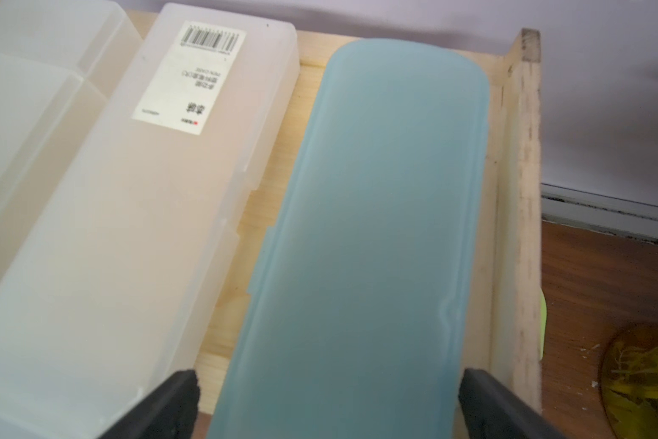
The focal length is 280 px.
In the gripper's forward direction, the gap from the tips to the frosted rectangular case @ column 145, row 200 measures 5cm.
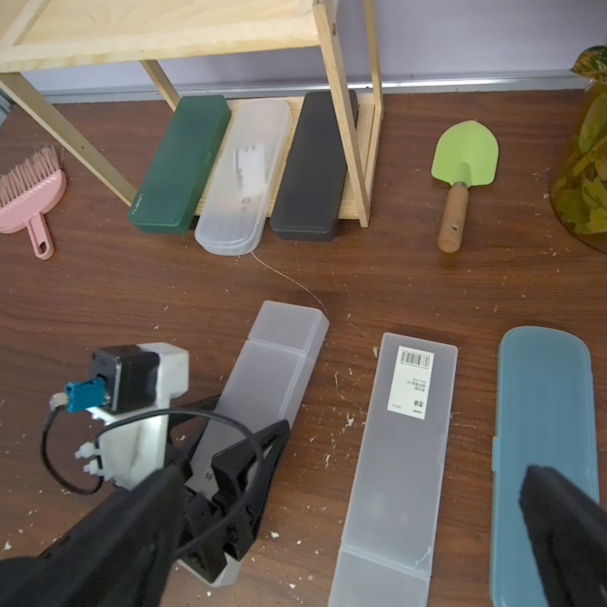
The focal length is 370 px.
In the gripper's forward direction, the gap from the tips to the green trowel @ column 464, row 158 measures 40cm.
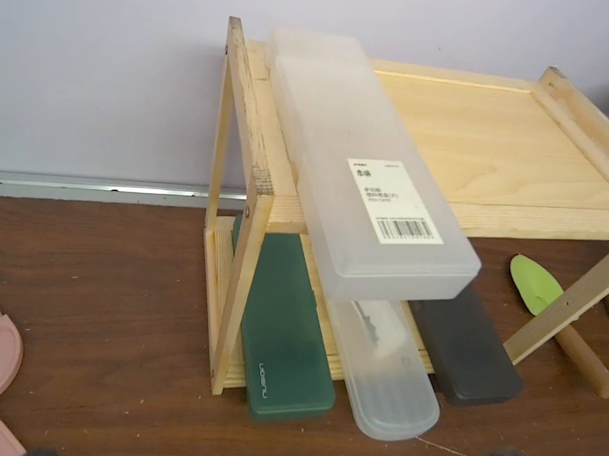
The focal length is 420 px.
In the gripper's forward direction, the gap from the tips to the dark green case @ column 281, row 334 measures 22cm.
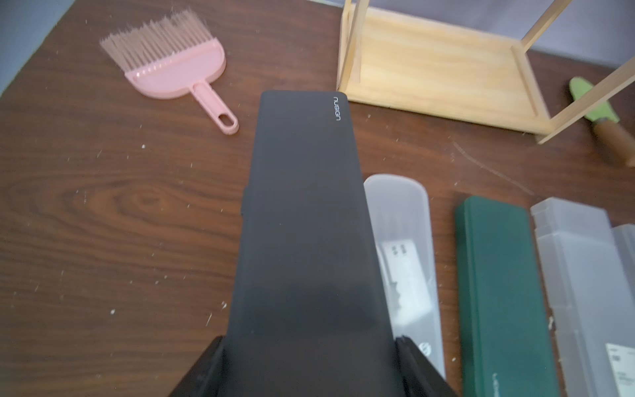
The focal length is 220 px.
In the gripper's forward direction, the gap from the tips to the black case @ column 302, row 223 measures 3cm.
